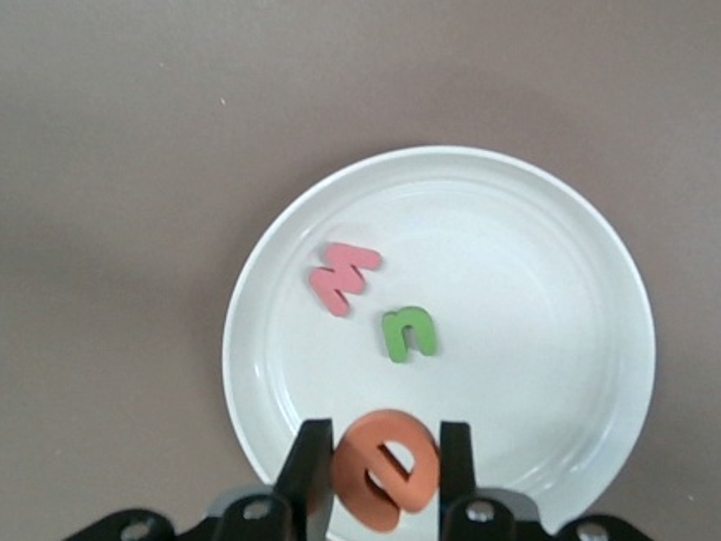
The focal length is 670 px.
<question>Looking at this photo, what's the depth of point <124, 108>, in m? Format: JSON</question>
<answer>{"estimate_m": 0.323}</answer>
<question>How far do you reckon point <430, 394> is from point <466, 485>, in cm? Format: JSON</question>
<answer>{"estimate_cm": 19.9}</answer>
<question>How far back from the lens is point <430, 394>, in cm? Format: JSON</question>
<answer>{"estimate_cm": 32.9}</answer>
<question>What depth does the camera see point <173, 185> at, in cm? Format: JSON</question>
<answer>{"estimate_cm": 32.8}</answer>
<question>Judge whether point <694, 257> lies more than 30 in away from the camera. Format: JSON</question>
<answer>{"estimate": false}</answer>
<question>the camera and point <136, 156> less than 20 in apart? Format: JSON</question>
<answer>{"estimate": true}</answer>
